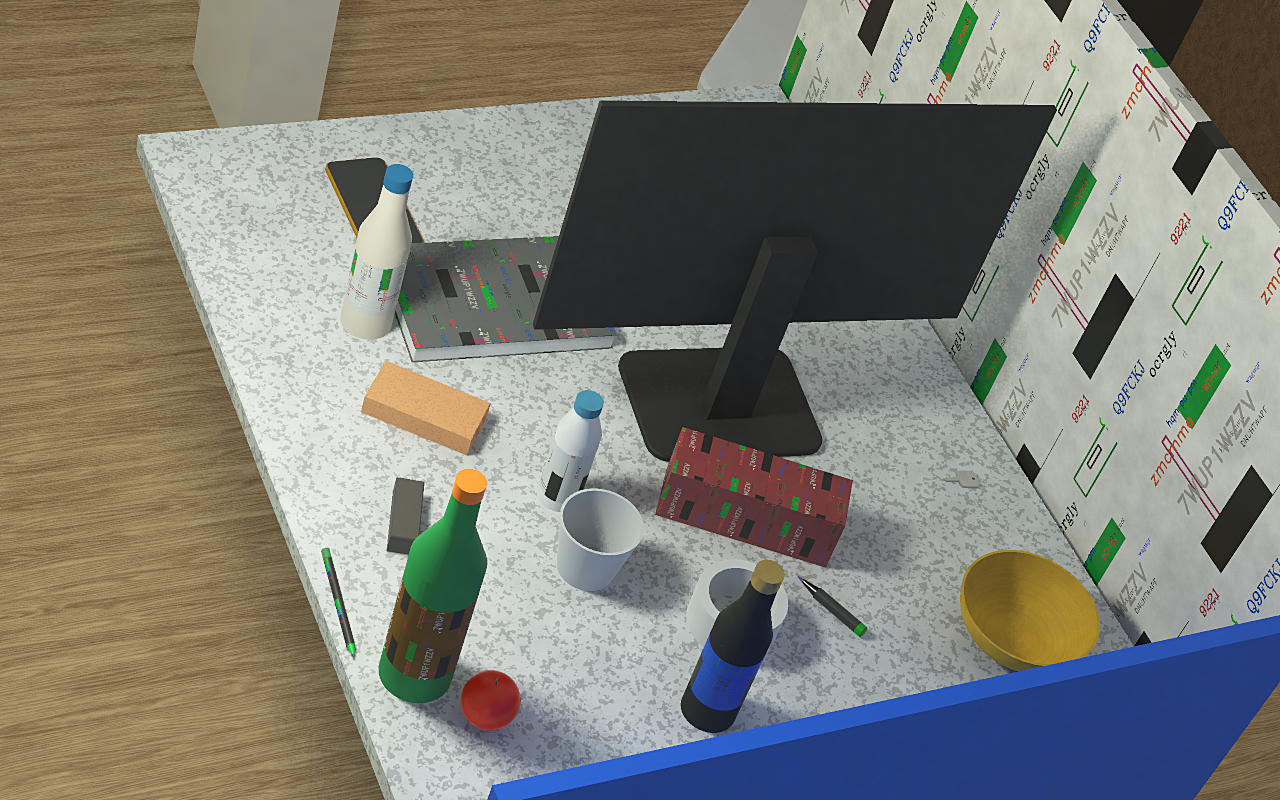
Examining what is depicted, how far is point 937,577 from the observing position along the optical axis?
2652mm

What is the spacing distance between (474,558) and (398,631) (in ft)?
0.434

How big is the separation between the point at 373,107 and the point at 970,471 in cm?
161.9

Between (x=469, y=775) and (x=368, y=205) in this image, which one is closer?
(x=469, y=775)

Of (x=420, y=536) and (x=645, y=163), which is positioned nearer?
(x=420, y=536)

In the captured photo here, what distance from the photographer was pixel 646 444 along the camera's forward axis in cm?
267.5

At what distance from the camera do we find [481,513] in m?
2.551

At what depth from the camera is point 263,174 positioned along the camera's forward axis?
2.835 m

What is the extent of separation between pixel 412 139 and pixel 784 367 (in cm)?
56.0

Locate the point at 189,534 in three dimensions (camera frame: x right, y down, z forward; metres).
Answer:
(-0.635, 0.190, 3.297)

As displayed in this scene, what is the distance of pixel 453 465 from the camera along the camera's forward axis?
2.589m

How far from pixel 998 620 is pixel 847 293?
0.405m

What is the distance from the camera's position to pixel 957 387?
9.443 feet

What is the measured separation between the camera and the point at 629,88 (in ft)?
13.887

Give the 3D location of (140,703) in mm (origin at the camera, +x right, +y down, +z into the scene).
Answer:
(-659, 400, 3086)

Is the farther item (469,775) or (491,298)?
(491,298)

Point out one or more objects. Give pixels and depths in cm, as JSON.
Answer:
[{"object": "box", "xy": [754, 497], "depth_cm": 256.3}, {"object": "pen", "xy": [338, 600], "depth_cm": 241.1}]

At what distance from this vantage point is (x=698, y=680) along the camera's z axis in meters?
2.387
